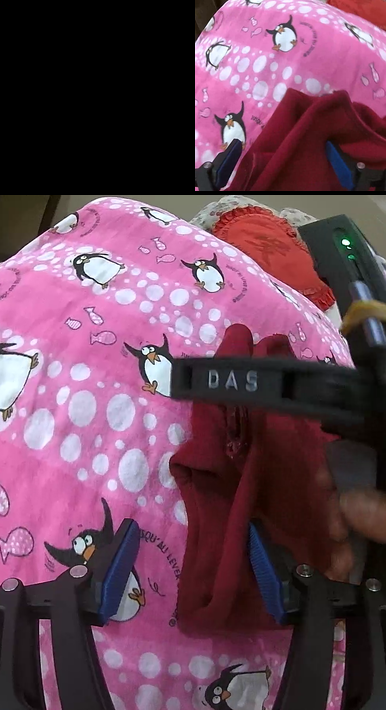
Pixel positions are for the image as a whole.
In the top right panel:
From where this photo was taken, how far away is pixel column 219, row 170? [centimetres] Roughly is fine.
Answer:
6 centimetres
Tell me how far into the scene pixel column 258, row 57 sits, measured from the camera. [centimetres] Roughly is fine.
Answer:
15 centimetres
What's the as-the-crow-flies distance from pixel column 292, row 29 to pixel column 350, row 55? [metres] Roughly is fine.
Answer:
0.08 metres
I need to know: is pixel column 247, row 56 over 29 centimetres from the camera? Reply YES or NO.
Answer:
NO
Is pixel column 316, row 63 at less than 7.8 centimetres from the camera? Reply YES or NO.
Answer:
NO
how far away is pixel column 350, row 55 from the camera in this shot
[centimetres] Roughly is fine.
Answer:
12 centimetres
